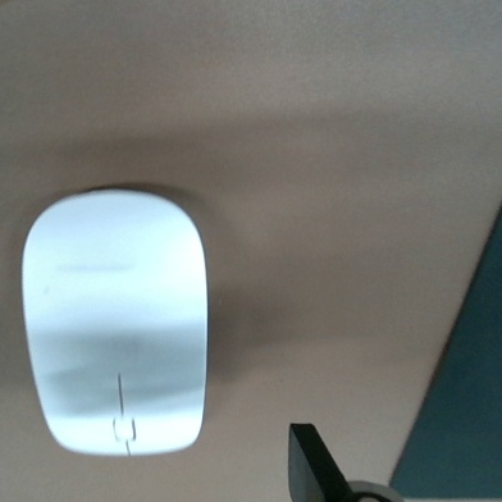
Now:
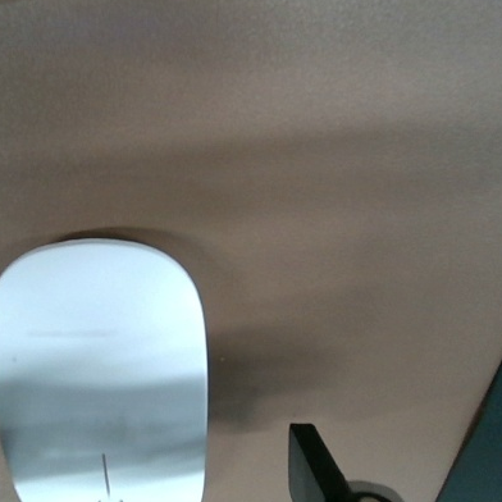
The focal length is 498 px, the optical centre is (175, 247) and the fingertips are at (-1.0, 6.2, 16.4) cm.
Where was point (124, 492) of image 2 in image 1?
[135, 417]
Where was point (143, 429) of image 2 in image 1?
[152, 363]
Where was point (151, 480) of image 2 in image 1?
[158, 412]
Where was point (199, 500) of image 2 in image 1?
[198, 431]
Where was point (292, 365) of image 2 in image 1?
[281, 315]
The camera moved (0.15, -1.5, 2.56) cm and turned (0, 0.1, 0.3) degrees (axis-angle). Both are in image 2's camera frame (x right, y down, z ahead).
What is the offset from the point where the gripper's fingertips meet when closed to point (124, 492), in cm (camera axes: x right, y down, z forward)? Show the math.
Match in image 1: (135, 417)
Lens distortion: small
With the camera's turn undone = (135, 417) rotated by (0, -0.1, -0.3) degrees = (135, 417)
Disparity in y = 417 - 492 = -75 px
Pixels from centre = 417 - 247 = 170 px
Depth = (focal length × move down - pixels from centre × move ahead) / disparity = (498 × (-1.5) - 170 × 2.56) / (-75) = (-747 - 435.2) / (-75) = -1182.2 / (-75) = 15.8 cm
Right of the camera = (x - centre x) × depth / focal length = (124 - 175) × 15.8 / 498 = -1.6 cm
Down from the camera = (y - centre y) × depth / focal length = (492 - 247) × 15.8 / 498 = 7.8 cm
From the fingertips = (right, down, depth) - fingertips = (-1.6, 7.8, 15.8) - (-1.0, 6.2, 16.4) = (-0.6, 1.6, -0.6) cm
Would closing now pinch that exact spot? maybe
